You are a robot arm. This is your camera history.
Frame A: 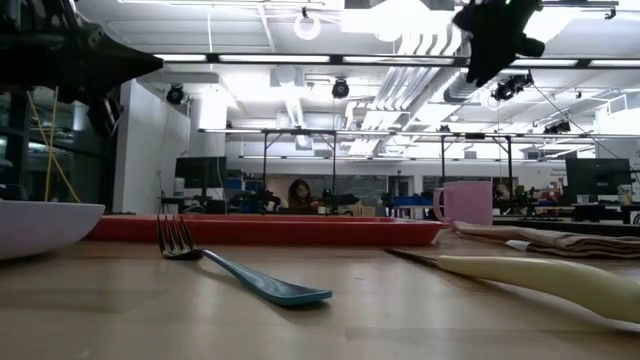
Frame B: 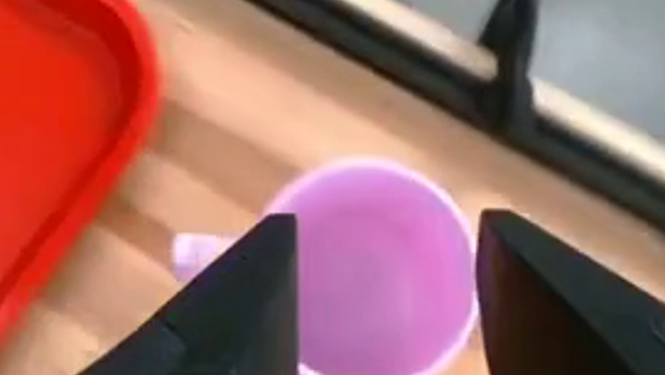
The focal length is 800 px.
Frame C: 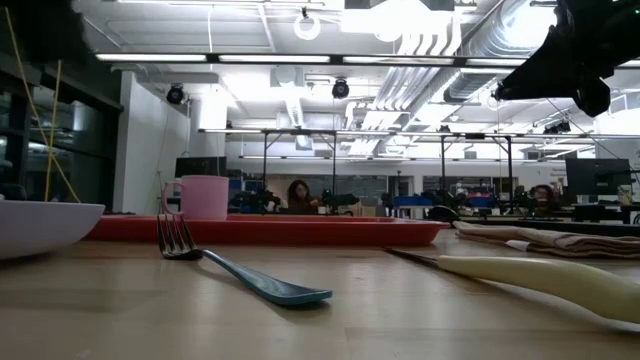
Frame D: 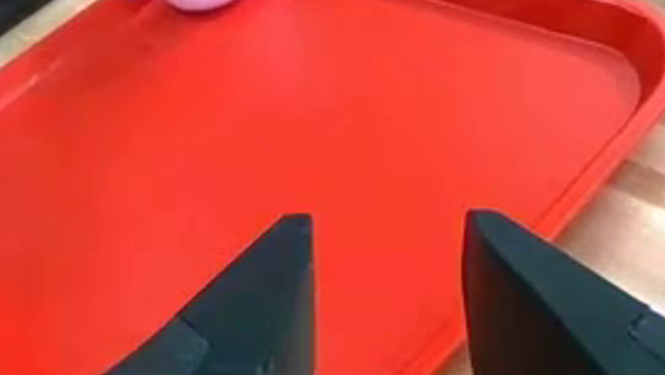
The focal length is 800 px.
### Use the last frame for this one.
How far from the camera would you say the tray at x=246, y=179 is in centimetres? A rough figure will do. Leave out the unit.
45

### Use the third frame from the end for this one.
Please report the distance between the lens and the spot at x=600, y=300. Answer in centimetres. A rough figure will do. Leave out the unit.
8

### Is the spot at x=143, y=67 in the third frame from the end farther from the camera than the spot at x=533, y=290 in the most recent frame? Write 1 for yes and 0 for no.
1

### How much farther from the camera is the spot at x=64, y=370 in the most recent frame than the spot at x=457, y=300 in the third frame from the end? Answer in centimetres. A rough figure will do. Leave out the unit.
7

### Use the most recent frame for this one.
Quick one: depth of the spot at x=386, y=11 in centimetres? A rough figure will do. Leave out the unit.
52

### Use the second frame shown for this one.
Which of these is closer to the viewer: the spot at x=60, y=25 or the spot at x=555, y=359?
spot at x=555, y=359

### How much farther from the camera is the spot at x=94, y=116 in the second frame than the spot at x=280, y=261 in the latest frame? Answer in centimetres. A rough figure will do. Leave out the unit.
31

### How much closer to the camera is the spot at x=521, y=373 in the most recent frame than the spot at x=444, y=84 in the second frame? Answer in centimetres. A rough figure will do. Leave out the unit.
33

